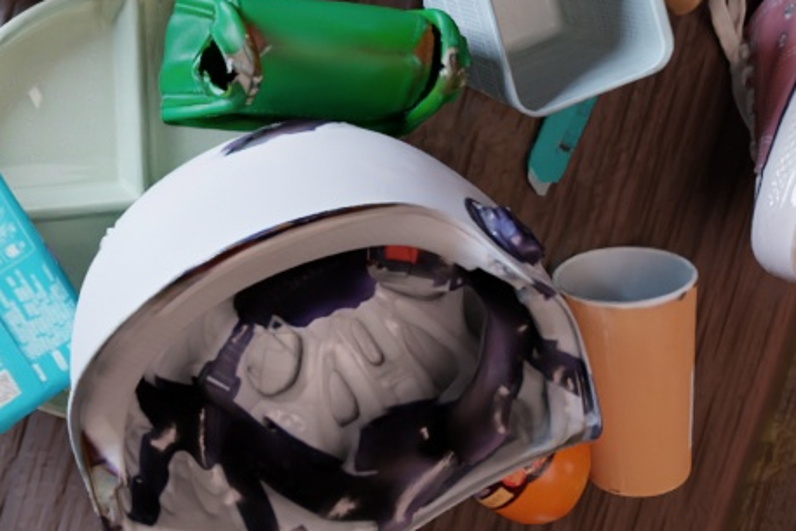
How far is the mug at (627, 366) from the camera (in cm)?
89.1
